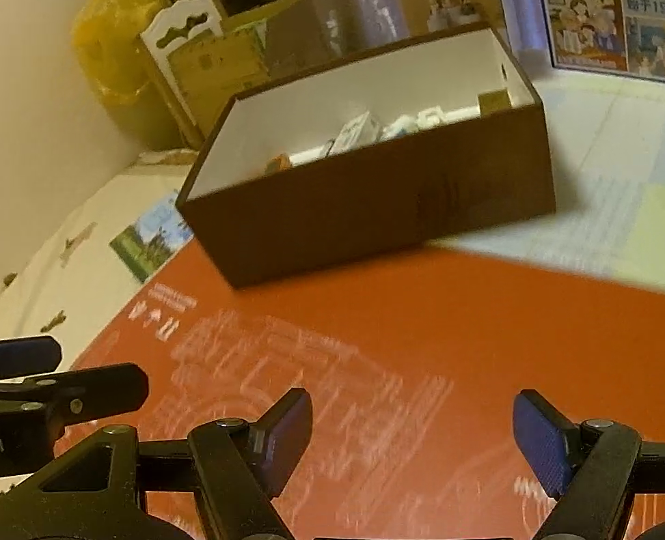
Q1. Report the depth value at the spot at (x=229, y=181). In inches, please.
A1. 22.9 inches from the camera.

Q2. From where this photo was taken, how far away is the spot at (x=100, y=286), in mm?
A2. It's 1246 millimeters away.

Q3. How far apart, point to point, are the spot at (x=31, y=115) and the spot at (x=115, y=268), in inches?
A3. That's roughly 29.0 inches.

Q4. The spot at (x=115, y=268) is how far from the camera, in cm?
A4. Estimated at 127.7 centimeters.

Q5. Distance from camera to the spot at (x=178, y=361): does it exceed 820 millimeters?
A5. nope

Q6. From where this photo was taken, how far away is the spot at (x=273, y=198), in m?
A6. I'd estimate 0.450 meters.

